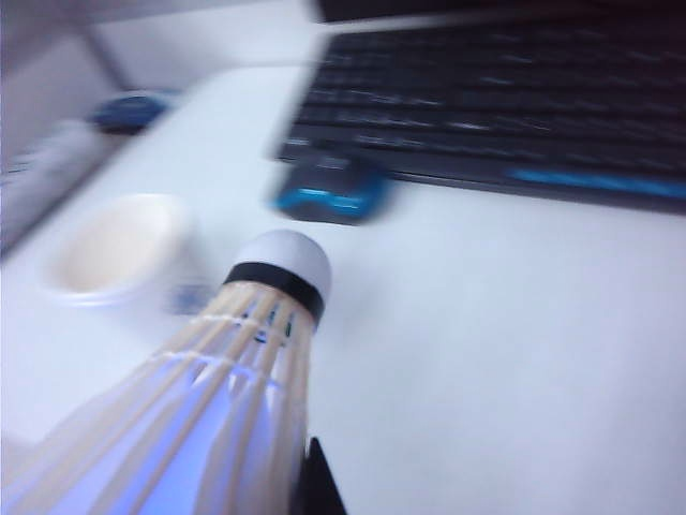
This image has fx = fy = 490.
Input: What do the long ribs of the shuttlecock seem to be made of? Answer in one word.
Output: Feathers
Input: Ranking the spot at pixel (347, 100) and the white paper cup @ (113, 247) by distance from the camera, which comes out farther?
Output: The spot at pixel (347, 100).
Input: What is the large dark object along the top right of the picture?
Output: A black keyboard
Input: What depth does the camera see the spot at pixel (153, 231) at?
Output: 268 millimetres.
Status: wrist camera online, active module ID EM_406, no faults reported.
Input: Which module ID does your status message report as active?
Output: The active module ID is EM_406.
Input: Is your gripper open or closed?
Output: Can't tell from this view
